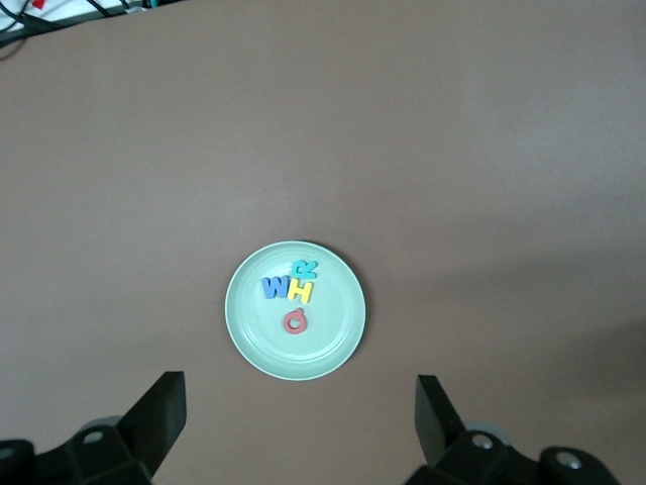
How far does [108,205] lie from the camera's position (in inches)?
23.39

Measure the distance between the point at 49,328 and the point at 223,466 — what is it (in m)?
0.35

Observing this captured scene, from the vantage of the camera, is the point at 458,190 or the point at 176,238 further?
the point at 176,238

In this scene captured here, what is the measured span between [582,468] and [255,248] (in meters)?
0.52

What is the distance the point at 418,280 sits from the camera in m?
0.56

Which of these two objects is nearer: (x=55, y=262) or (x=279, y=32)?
(x=279, y=32)

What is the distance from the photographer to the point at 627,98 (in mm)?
513

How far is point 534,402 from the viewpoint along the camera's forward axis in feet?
1.83

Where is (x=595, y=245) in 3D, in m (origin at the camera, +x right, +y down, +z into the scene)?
(0.369, -0.002, 0.532)

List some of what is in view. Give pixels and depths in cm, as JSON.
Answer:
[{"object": "mint plate", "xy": [253, 334], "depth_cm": 58.0}]

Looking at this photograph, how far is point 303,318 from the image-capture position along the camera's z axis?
1.879 ft

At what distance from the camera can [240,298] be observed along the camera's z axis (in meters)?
0.57

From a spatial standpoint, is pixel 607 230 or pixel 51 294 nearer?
pixel 607 230

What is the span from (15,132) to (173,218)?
0.28m

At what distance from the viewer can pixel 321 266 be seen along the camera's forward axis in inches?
22.26

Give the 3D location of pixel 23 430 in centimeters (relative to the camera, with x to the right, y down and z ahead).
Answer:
(-49.7, 30.2, 63.8)

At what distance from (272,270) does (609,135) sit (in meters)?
0.50

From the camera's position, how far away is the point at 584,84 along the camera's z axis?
517 mm
